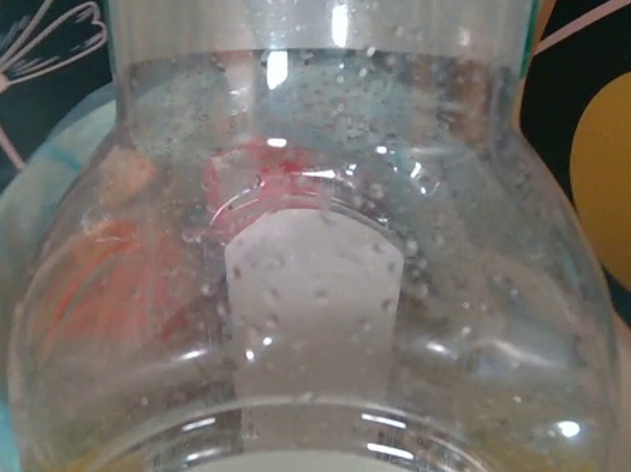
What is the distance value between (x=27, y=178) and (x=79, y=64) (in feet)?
0.608

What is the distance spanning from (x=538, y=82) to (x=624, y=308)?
0.634ft

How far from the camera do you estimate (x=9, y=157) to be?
45.1 centimetres

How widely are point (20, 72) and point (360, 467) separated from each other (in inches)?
17.73

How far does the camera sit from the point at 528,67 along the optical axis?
0.471 m

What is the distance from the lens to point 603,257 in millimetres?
458

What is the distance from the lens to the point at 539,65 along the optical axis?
0.460 metres

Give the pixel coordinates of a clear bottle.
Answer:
(311, 349)

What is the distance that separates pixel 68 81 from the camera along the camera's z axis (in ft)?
1.403

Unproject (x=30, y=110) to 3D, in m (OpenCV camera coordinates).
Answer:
(-0.224, -0.098, 0.430)

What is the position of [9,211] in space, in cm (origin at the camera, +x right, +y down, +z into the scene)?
(-14.7, -1.2, 26.0)

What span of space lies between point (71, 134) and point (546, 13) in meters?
0.354

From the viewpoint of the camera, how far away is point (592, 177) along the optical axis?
447mm

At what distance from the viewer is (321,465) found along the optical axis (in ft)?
0.123

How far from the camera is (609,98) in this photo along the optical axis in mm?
413
